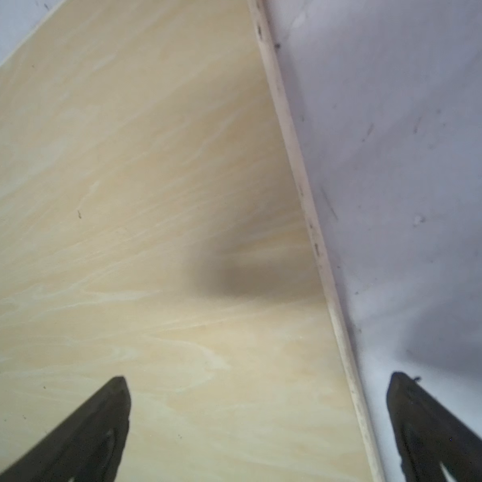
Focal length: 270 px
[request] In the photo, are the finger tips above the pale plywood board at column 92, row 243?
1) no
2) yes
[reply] 1
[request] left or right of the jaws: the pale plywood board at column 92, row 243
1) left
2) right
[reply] 1
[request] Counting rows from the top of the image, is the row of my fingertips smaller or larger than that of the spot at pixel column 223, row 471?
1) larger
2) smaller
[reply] 2
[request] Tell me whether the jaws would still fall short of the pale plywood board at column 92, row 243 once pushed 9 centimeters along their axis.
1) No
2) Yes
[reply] 1
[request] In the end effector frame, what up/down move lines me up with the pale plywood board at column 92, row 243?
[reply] 1.7 centimeters up.
